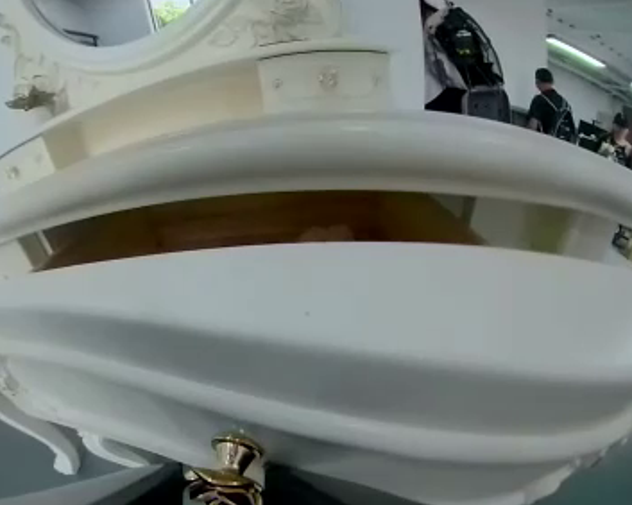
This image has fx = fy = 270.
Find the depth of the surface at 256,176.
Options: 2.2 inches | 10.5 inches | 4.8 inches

4.8 inches

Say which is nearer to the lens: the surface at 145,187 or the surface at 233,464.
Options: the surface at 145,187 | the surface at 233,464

the surface at 233,464

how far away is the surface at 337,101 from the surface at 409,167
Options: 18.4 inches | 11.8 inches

11.8 inches

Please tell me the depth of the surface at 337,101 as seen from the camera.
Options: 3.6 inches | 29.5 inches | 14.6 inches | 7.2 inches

14.6 inches

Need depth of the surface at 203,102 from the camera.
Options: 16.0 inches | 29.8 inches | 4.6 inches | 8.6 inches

16.0 inches

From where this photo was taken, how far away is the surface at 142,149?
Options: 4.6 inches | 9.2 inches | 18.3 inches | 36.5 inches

4.6 inches

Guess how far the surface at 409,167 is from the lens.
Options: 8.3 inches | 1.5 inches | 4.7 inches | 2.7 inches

4.7 inches

